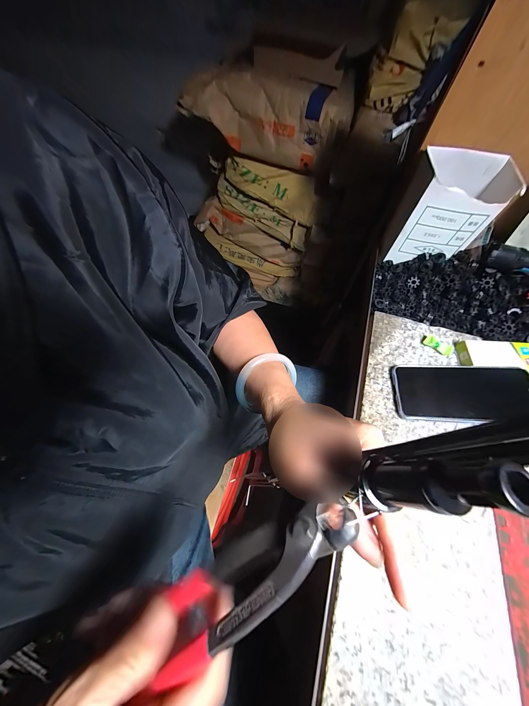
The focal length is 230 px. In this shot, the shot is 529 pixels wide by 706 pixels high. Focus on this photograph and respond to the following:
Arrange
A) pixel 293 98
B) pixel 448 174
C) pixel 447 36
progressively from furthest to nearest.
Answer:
pixel 293 98, pixel 447 36, pixel 448 174

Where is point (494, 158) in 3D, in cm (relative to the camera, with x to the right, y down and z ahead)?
(34.0, -28.7, 34.5)

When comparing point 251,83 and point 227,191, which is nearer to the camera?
point 251,83

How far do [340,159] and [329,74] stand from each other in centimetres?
19.8

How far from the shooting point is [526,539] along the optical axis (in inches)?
9.20

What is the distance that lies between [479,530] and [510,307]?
13.07 inches

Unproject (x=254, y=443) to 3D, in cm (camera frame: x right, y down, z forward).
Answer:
(-2.1, 19.3, 49.5)

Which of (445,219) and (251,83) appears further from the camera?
(251,83)

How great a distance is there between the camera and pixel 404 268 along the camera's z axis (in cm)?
42.2

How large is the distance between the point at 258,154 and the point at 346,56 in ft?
1.10

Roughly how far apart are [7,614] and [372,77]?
1.20 m

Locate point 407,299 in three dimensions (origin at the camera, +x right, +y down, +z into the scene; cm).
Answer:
(24.7, -9.3, 40.3)

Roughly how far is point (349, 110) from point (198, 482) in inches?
39.62

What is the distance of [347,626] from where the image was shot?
214 millimetres

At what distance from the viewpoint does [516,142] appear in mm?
351

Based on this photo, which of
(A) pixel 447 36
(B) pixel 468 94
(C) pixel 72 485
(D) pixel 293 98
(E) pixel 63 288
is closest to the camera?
(E) pixel 63 288

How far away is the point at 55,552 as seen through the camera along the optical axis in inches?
7.02

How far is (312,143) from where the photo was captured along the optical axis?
739 mm

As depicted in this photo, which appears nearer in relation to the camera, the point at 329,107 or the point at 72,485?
the point at 72,485

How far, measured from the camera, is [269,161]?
83.3 cm

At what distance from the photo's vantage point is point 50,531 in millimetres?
176

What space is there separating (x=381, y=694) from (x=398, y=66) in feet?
3.77

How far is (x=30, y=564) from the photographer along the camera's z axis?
0.547ft
